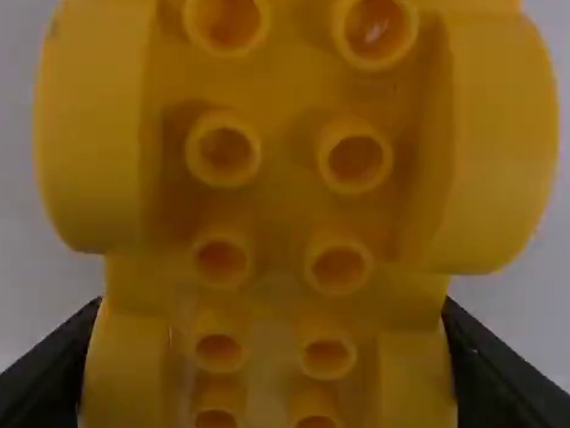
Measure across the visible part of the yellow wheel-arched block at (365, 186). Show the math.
Real size ~ 6.2 cm
Endpoints: (39, 186), (551, 186)
Apparent size = 551 - 39 = 512 px
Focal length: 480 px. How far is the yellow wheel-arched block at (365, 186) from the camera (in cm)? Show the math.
Depth = focal length * real size / apparent size = 480 * 6.2 / 512 = 5.8 cm
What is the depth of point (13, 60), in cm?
9.5
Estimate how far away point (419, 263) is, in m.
0.06
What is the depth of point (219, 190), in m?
0.07
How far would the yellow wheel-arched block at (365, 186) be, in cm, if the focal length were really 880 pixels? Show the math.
Depth = focal length * real size / apparent size = 880 * 6.2 / 512 = 10.7 cm
